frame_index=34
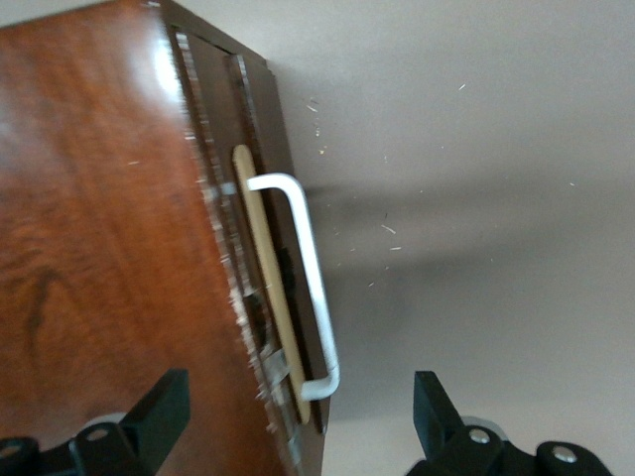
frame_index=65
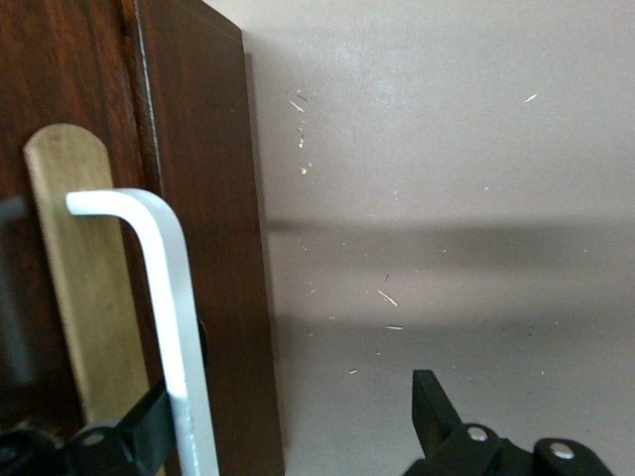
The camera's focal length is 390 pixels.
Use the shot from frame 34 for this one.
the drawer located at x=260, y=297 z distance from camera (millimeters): 228
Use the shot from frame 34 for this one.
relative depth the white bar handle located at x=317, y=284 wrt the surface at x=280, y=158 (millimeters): -84
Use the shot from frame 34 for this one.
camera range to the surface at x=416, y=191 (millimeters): 384
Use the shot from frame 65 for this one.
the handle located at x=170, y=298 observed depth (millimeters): 118
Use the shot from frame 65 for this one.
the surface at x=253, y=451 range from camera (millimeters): 249
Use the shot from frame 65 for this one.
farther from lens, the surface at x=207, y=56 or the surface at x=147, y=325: surface at x=207, y=56
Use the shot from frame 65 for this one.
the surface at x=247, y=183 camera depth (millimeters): 246
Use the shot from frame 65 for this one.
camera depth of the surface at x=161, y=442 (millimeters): 129
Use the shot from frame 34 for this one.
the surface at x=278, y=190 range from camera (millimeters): 280
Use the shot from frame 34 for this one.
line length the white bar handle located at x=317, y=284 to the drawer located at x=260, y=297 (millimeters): 40
